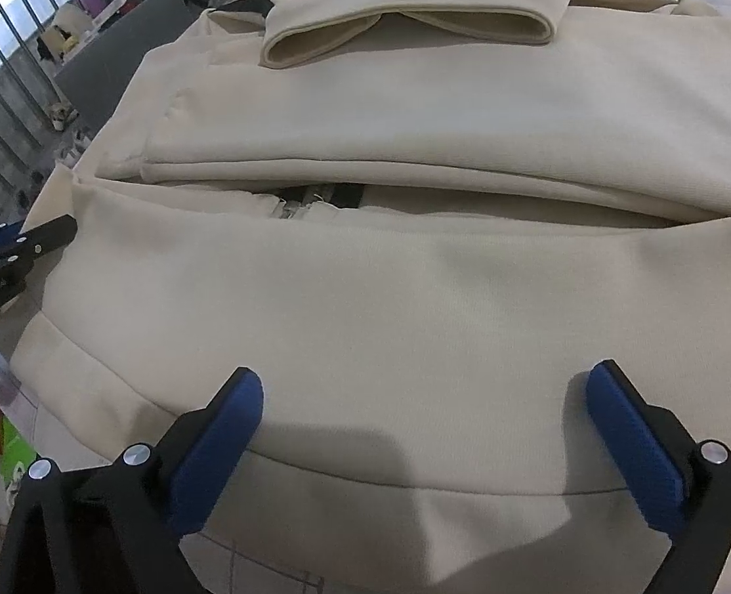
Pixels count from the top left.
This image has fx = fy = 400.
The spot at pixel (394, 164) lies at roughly 0.147 meters from the camera.
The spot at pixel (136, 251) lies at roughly 0.190 meters from the camera.
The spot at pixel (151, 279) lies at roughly 0.176 meters from the camera.
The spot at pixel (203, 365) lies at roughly 0.141 meters from the camera.
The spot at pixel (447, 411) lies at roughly 0.117 meters from the camera.
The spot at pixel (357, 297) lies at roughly 0.140 meters from the camera.
